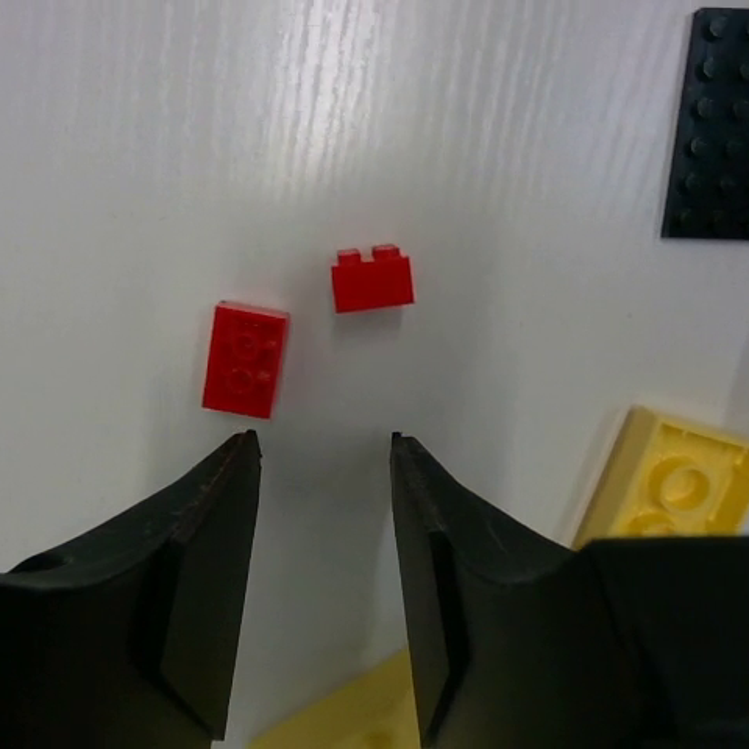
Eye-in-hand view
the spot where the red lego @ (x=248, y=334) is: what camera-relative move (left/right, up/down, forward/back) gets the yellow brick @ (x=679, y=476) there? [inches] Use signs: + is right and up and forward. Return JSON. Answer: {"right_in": -4.0, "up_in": 1.3, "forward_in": -0.4}
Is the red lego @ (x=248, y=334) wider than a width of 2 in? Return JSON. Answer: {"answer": false}
